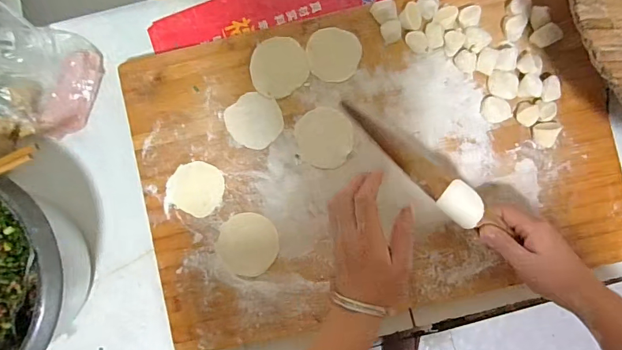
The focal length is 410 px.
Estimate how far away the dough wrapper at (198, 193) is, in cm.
50.4
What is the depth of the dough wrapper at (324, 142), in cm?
50.1
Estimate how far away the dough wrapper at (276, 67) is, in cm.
50.5
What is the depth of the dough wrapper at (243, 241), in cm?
50.3
